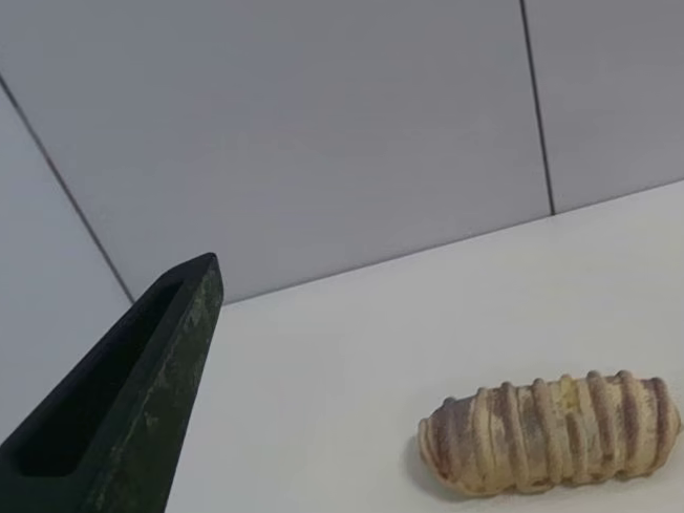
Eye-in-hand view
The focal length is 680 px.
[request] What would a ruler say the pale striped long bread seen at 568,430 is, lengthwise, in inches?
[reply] 5.8in.
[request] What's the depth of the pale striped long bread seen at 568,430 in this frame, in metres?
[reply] 0.379m.
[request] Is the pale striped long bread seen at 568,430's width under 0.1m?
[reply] Yes.
